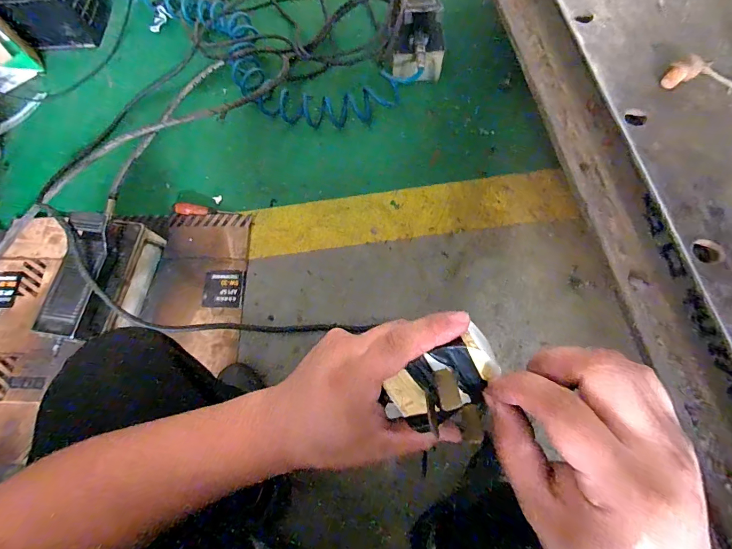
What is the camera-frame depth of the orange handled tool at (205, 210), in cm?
92.8
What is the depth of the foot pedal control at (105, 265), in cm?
79.2
